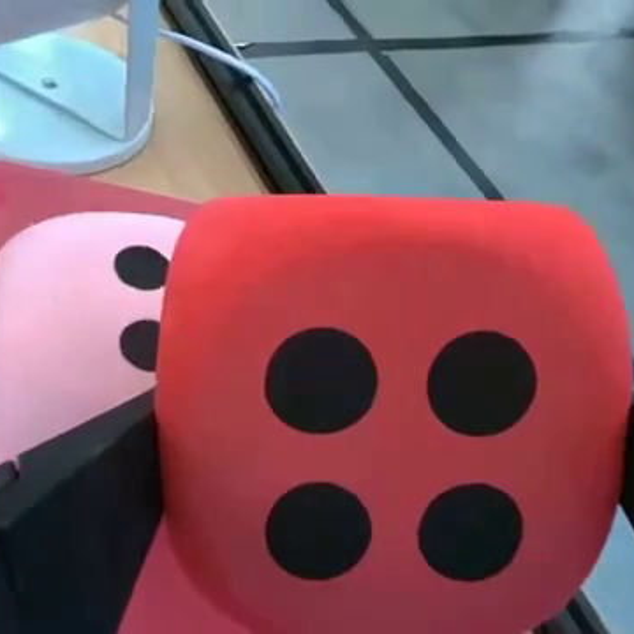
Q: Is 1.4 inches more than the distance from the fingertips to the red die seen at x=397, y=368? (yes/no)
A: Yes
